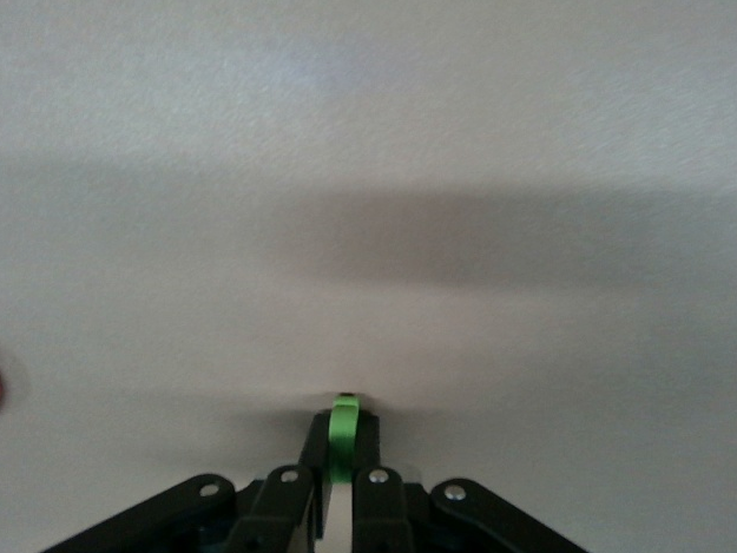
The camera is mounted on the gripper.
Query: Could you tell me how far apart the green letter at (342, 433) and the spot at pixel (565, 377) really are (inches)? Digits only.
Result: 3.0
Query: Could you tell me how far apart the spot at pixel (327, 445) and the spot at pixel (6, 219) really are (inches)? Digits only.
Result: 4.9
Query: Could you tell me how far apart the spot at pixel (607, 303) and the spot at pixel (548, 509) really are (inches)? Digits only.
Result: 3.1
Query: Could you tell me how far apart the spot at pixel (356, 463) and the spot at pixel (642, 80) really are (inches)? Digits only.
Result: 5.3
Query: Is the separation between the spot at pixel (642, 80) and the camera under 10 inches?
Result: yes
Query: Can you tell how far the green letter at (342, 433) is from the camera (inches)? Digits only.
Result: 5.6
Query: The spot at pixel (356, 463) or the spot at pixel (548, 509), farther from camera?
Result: spot at pixel (548, 509)
